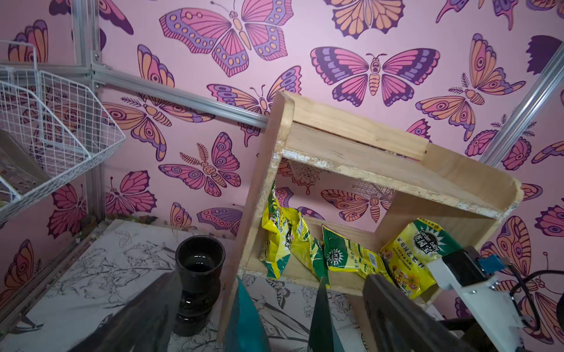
The distance between the lens and the spot at (267, 272) is 34.7 centimeters.
The distance between the lens and the spot at (67, 280) is 43.1 centimeters.
The distance between the lens and the spot at (61, 64) is 40.8 centimeters.
The distance between the lens and the spot at (205, 206) is 66.7 centimeters.
The distance between the lens and the spot at (347, 341) is 50.3 centimeters.
The distance between the lens and the spot at (337, 121) is 42.6 centimeters.
From the lens, the spot at (155, 250) is about 55.4 centimeters away.
From the spot at (347, 341) to the spot at (205, 206) it is 53.6 centimeters.
